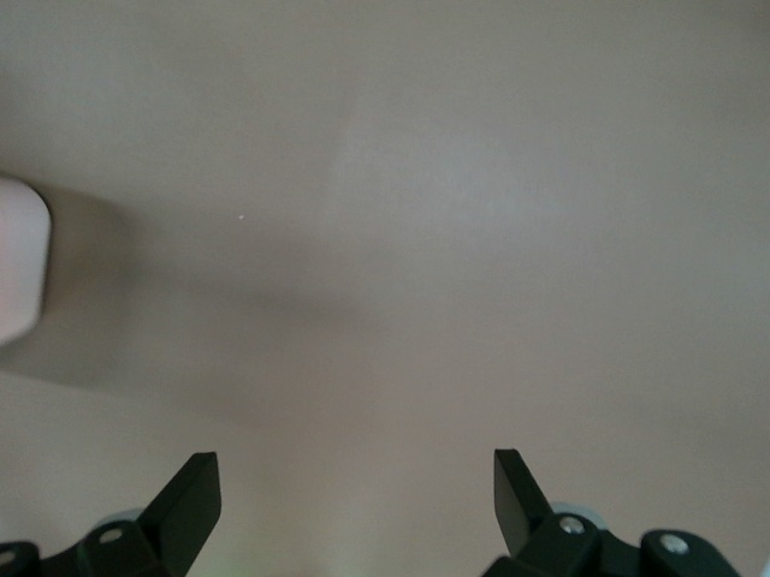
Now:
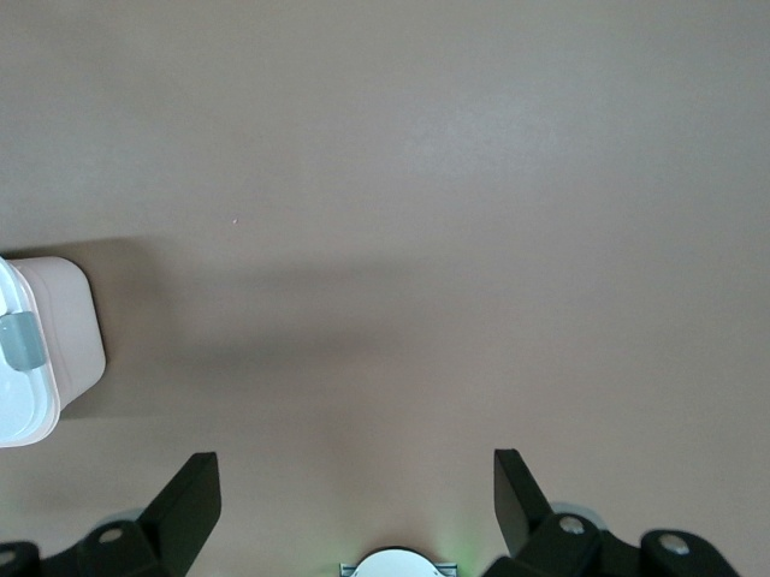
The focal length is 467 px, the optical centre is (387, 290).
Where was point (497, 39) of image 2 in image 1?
[564, 140]
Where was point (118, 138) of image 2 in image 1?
[144, 85]
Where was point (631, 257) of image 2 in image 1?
[609, 383]
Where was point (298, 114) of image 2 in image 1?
[348, 136]
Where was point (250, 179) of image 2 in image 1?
[274, 181]
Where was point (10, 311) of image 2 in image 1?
out of view
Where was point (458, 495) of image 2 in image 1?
[371, 559]
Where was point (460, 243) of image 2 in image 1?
[460, 317]
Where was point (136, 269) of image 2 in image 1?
[112, 228]
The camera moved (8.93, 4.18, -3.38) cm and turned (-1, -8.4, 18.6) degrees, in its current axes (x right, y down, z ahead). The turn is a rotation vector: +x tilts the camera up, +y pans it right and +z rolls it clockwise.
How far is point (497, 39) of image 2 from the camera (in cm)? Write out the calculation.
Match in image 1: (564, 140)
Lens distortion: small
With the camera's turn undone = (564, 140) rotated by (1, 8.4, -18.6) degrees = (583, 58)
Disparity in x = 583 - 497 = 86 px
Pixels from centre = 583 - 387 = 196 px
Depth = (focal length × move right - pixels from centre × move ahead) / disparity = (467 × 8.93 - 196 × (-3.38)) / 86 = (4170.31 - (-662.48)) / 86 = 4832.79 / 86 = 56.2 cm
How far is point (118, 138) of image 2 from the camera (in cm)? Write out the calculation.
Match in image 1: (144, 85)
Lens distortion: small
With the camera's turn undone = (144, 85) rotated by (1, 8.4, -18.6) degrees = (174, 162)
Disparity in x = 174 - 118 = 56 px
Pixels from centre = 174 - 387 = -213 px
Depth = (focal length × move right - pixels from centre × move ahead) / disparity = (467 × 8.93 - (-213) × (-3.38)) / 56 = (4170.31 - 719.94) / 56 = 3450.37 / 56 = 61.6 cm
